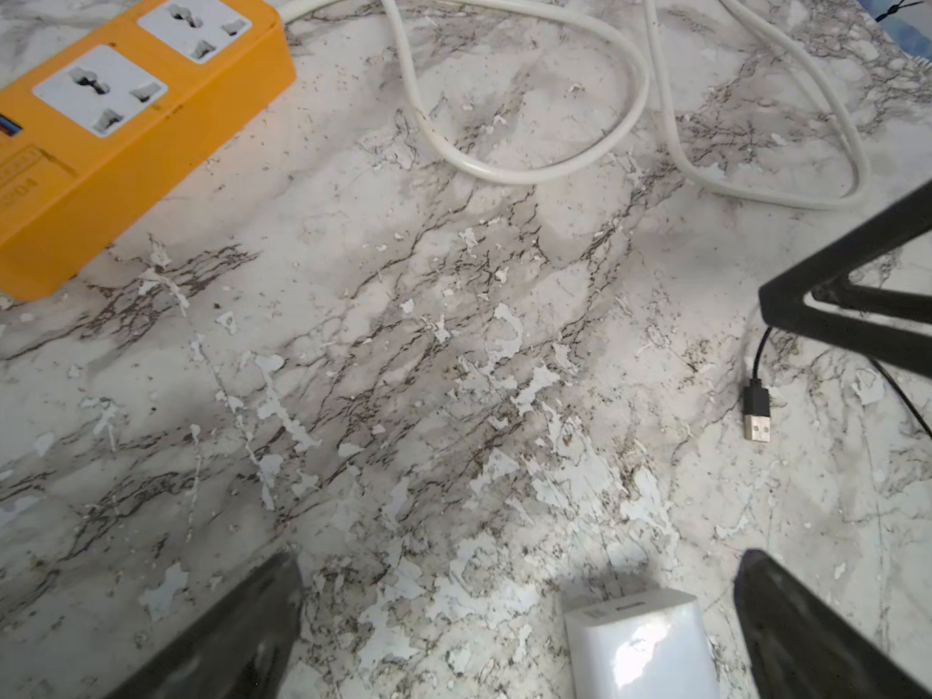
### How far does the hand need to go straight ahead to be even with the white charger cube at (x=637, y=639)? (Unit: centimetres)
about 3.2 centimetres

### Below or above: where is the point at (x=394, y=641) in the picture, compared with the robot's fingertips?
below

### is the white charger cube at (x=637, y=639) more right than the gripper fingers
yes

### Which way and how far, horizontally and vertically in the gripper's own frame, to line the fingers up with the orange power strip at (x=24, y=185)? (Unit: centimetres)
left by 17.7 centimetres and up by 5.7 centimetres

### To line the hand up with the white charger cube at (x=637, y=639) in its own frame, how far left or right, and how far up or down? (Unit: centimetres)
right by 4.7 centimetres and down by 8.4 centimetres

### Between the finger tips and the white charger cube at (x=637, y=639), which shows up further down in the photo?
the white charger cube at (x=637, y=639)

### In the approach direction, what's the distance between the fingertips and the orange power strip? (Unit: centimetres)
about 10.1 centimetres

